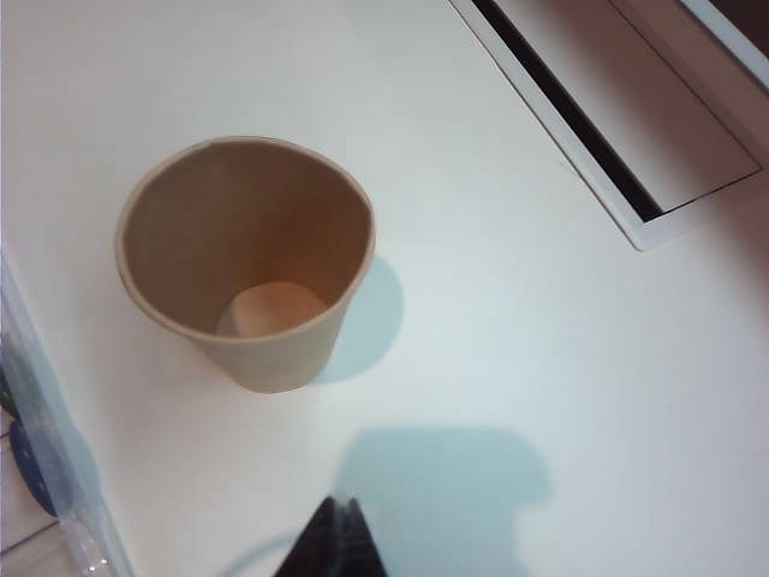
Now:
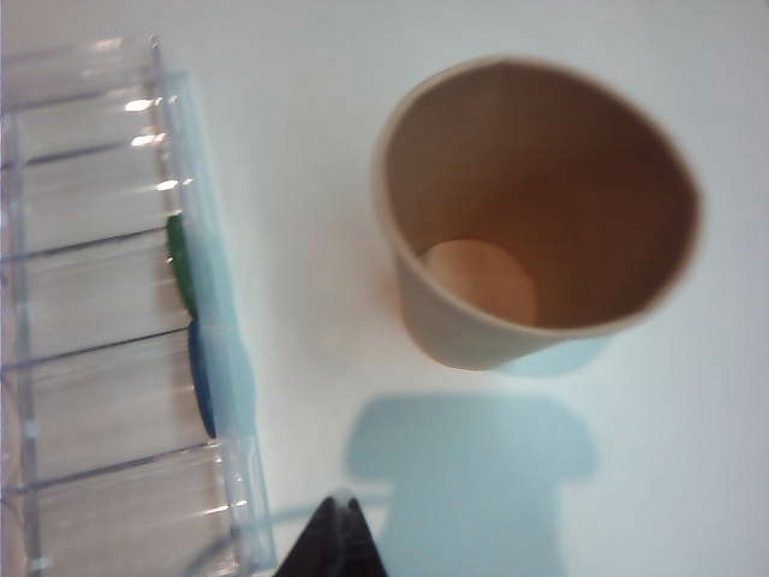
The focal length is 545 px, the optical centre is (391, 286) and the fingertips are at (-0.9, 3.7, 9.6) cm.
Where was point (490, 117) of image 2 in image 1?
[224, 186]
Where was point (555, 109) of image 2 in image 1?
[271, 168]
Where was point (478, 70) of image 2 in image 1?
[195, 154]
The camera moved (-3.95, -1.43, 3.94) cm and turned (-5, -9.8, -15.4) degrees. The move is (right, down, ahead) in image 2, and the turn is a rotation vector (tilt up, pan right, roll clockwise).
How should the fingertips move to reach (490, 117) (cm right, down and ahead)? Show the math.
In image 1: (224, 186)
Lens distortion: small
With the camera's turn undone = (224, 186) rotated by (5, 9.8, 15.4) degrees = (356, 112)
Parallax in x = 356 - 490 = -134 px
Pixels from centre = 356 - 391 = -35 px
Depth = (focal length · move right - pixels from centre · move ahead) / parallax = (545 · (-3.95) - (-35) · 3.94) / (-134) = (-2152.75 - (-137.9)) / (-134) = -2014.85 / (-134) = 15.0 cm
Right of the camera = (x - centre x) · depth / focal length = (490 - 391) · 15.0 / 545 = 2.7 cm
Down from the camera = (y - centre y) · depth / focal length = (117 - 286) · 15.0 / 545 = -4.7 cm
From the fingertips = (right, down, depth) - fingertips = (2.7, -4.7, 15.0) - (-0.9, 3.7, 9.6) = (3.6, -8.4, 5.4) cm
Between the fingers? no
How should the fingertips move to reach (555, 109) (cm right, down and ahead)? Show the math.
In image 1: (271, 168)
Lens distortion: small
With the camera's turn undone = (271, 168) rotated by (5, 9.8, 15.4) degrees = (405, 104)
Parallax in x = 405 - 555 = -150 px
Pixels from centre = 405 - 391 = 14 px
Depth = (focal length · move right - pixels from centre · move ahead) / parallax = (545 · (-3.95) - 14 · 3.94) / (-150) = (-2152.75 - 55.16) / (-150) = -2207.91 / (-150) = 14.7 cm
Right of the camera = (x - centre x) · depth / focal length = (555 - 391) · 14.7 / 545 = 4.4 cm
Down from the camera = (y - centre y) · depth / focal length = (109 - 286) · 14.7 / 545 = -4.8 cm
From the fingertips = (right, down, depth) - fingertips = (4.4, -4.8, 14.7) - (-0.9, 3.7, 9.6) = (5.3, -8.5, 5.1) cm
Between the fingers? no
